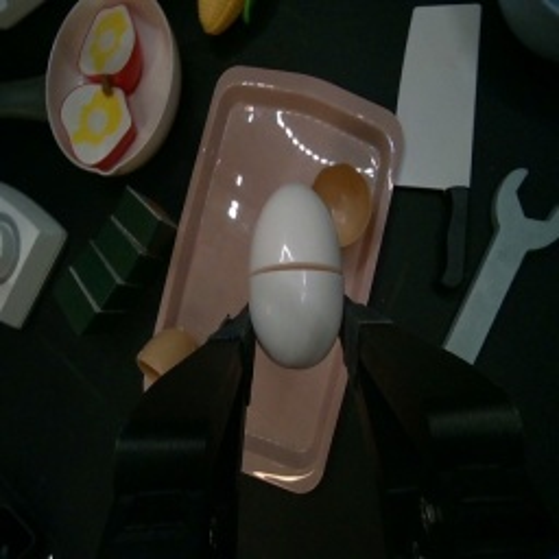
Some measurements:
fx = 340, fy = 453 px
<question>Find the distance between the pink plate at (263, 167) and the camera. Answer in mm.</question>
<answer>About 261 mm.</answer>
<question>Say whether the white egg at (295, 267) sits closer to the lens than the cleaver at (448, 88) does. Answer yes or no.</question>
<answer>Yes.</answer>
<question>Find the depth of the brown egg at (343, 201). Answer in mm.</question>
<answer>About 227 mm.</answer>
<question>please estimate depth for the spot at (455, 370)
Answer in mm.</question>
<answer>About 86 mm.</answer>
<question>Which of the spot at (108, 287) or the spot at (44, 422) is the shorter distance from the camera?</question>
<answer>The spot at (108, 287).</answer>
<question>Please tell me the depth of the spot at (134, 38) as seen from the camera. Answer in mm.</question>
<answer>About 265 mm.</answer>
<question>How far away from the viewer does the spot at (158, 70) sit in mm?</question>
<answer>About 283 mm.</answer>
